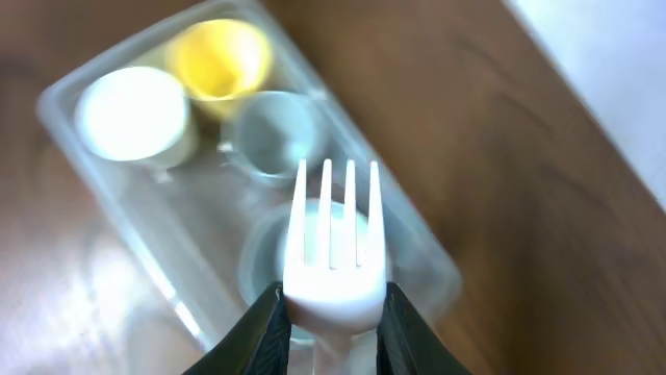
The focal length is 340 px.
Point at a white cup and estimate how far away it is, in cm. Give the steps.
Pixel: (135, 126)
Opposite edges: (81, 137), (189, 105)
Size in the image = sqrt((189 - 81)^2 + (137 - 105)^2) = 113 px
Physical size: about 8.5 cm
Distance from the camera = focal length * physical size / size in the image = 340 * 8.5 / 113 = 25.6 cm
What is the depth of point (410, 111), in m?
0.40
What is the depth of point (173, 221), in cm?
34.4
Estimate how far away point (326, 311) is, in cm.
8.7
